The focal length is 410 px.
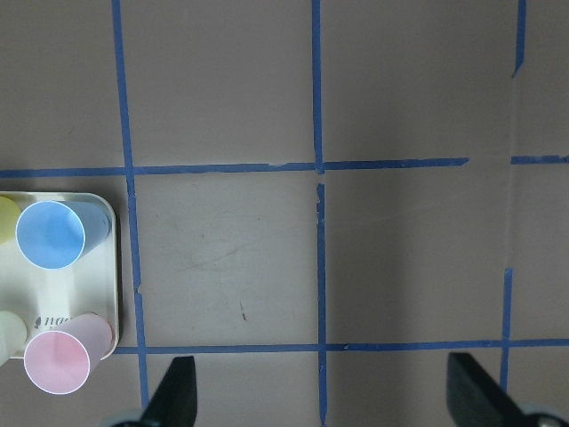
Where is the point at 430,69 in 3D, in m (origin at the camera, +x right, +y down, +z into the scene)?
(0.174, -0.176, 0.499)

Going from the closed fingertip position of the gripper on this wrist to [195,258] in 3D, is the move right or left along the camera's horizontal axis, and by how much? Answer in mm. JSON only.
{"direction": "left", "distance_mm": 132}

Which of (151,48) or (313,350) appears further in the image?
(313,350)

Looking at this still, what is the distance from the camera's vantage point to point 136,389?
561 mm

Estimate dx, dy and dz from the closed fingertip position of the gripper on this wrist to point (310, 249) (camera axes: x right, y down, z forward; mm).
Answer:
(18, -13, 370)

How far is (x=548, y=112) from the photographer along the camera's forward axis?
0.502m

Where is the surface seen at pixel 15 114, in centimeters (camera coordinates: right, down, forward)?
(-34.0, -12.6, 51.5)

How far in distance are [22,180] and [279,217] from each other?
1.089 feet

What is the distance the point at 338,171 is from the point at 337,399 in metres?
0.307

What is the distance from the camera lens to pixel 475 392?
0.124 metres

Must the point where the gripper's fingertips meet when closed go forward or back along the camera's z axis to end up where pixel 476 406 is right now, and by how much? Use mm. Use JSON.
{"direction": "back", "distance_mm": 37}

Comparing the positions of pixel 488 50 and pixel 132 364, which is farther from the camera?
pixel 132 364

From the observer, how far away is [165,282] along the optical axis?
54.0 cm

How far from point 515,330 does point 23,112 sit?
68.8 centimetres

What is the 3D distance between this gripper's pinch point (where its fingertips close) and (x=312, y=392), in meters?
0.436

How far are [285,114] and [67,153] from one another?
0.280 metres

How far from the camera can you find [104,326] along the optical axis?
531 mm

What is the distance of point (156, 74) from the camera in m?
0.506

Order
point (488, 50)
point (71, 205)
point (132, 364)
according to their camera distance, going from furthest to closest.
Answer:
point (132, 364) > point (488, 50) > point (71, 205)

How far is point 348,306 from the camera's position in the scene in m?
0.539

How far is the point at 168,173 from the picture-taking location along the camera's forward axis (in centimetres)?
52.2

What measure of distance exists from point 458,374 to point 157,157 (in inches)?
18.07

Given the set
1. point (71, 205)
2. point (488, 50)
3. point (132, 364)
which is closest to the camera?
point (71, 205)

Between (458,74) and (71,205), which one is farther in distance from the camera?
(458,74)

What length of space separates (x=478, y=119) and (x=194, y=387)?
1.585 feet

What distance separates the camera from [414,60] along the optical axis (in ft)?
1.633

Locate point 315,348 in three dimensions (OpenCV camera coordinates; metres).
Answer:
(0.037, 0.177, 0.548)
